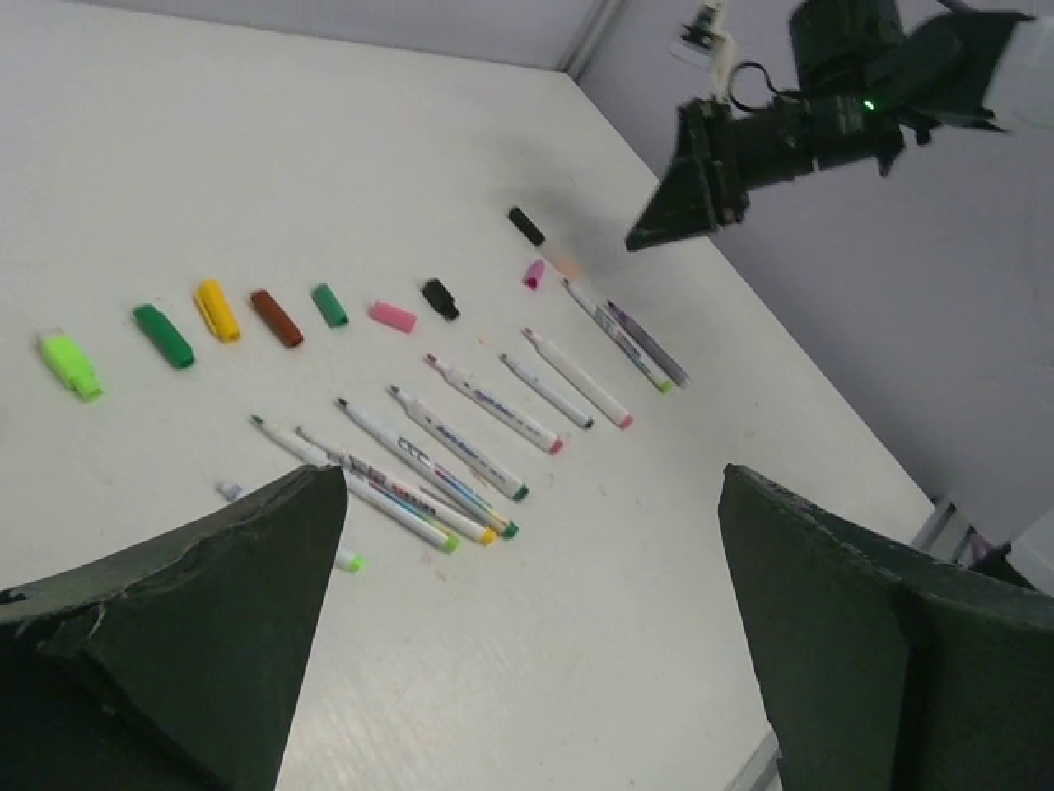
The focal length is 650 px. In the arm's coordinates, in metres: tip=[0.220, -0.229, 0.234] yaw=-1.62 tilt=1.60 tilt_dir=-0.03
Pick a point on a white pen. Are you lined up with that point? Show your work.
White pen: pixel (616, 412)
Going straight down, the gripper lands at: (302, 717)
Offset right in the image ≈ 0.179 m
Offset up in the image ≈ 0.246 m
Image right, in the arm's axes = (cos(yaw), sin(yaw)) = (cos(-1.62), sin(-1.62)) = (-0.049, -0.999)
Image up, in the arm's axes = (-sin(yaw), cos(yaw)) = (0.999, -0.049)
Move = offset right × image right + offset up × image up = 0.179 × (-0.049, -0.999) + 0.246 × (0.999, -0.049) = (0.237, -0.191) m
New position = tip + move = (0.220, -0.229) + (0.237, -0.191) = (0.457, -0.420) m
Distance to move = √(0.237² + (-0.191)²) = 0.304 m
Lined up (within 0.02 m)? 0.304 ≥ 0.02, so no
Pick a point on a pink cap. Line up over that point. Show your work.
Pink cap: pixel (401, 320)
Going straight down, the gripper lands at: (302, 717)
Offset right in the image ≈ 0.000 m
Offset up in the image ≈ 0.255 m
Image right, in the arm's axes = (cos(yaw), sin(yaw)) = (cos(-1.62), sin(-1.62)) = (-0.049, -0.999)
Image up, in the arm's axes = (-sin(yaw), cos(yaw)) = (0.999, -0.049)
Move = offset right × image right + offset up × image up = 0.000 × (-0.049, -0.999) + 0.255 × (0.999, -0.049) = (0.255, -0.012) m
New position = tip + move = (0.220, -0.229) + (0.255, -0.012) = (0.475, -0.241) m
Distance to move = √(0.255² + (-0.012)²) = 0.255 m
Lined up already (within 0.02 m)? 0.255 ≥ 0.02, so no
